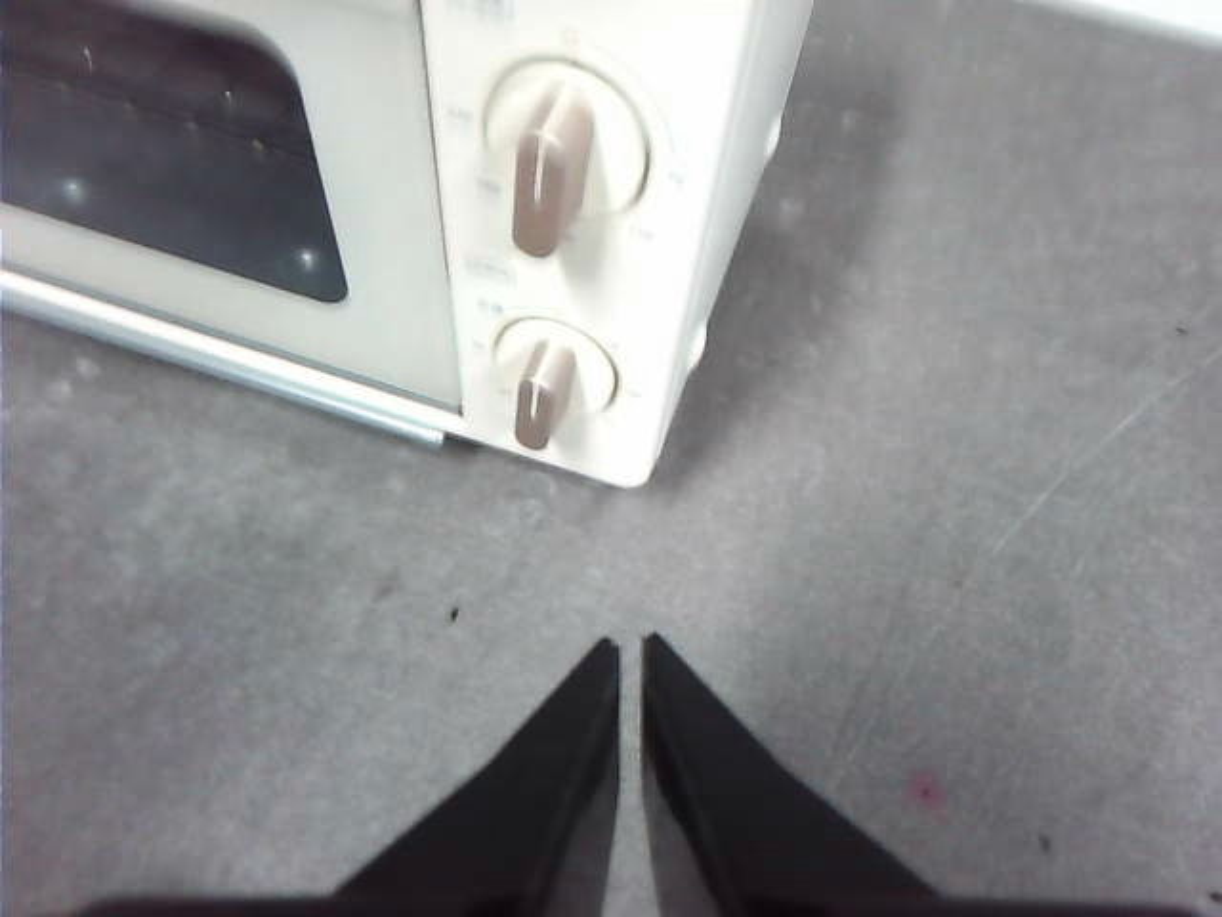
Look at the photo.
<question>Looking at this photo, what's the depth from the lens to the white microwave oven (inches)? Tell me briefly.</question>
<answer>Close to 7.1 inches.</answer>
